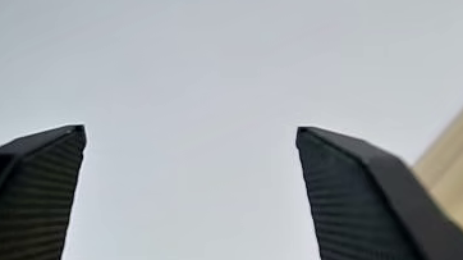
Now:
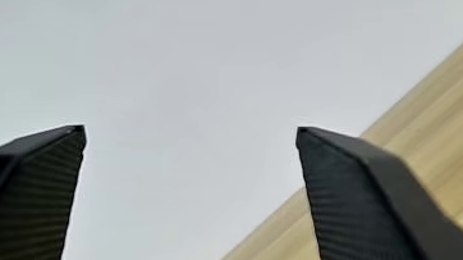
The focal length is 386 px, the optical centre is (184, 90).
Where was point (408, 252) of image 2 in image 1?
on the gripper
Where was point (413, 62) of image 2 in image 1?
[440, 100]
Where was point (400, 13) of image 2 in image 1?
[418, 53]
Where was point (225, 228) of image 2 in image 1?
out of view
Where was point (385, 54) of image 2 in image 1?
[409, 95]
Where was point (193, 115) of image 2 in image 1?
[218, 176]
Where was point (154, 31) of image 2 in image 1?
[170, 94]
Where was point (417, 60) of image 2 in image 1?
[444, 99]
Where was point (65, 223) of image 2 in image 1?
on the gripper
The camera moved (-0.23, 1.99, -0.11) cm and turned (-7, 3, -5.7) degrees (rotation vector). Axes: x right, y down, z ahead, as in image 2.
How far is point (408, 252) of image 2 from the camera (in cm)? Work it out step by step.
Same point in image 1: it moves with the camera, so can't triangulate
Depth ≈ 5.5 cm
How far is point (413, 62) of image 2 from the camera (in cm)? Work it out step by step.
Same point in image 1: (440, 100)
Lens distortion: small
With the camera's turn undone = (440, 100) rotated by (7, -3, 5.7) degrees = (412, 77)
Disparity in y = 77 - 62 = 15 px
Pixels from centre = 77 - 90 = -13 px
Depth = (focal length × move down - pixels from centre × move ahead) / disparity = (386 × 1.99 - (-13) × (-0.11)) / 15 = (768.14 - 1.43) / 15 = 766.71 / 15 = 51.1 cm
